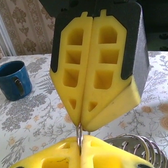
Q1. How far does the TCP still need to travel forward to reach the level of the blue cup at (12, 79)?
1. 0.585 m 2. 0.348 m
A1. 2

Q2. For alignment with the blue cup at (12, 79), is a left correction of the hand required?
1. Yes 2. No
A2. 1

